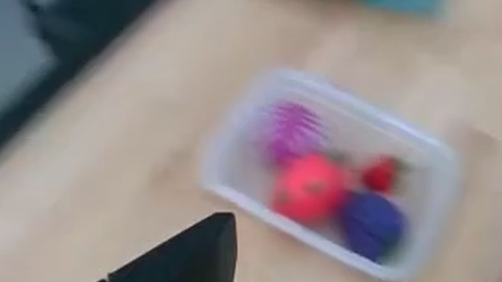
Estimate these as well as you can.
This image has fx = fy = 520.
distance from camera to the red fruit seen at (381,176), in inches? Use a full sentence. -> The distance from the camera to the red fruit seen at (381,176) is 16.3 in.
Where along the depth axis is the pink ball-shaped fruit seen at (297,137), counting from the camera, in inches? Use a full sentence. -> The camera is separated from the pink ball-shaped fruit seen at (297,137) by 16.0 in.
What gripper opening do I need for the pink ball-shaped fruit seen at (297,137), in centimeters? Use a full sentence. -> The real-world width of the pink ball-shaped fruit seen at (297,137) is close to 4.9 cm.
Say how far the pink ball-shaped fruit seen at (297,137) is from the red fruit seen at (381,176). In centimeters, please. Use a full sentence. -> Measured in 3D, the distance from the pink ball-shaped fruit seen at (297,137) to the red fruit seen at (381,176) is 7.4 cm.
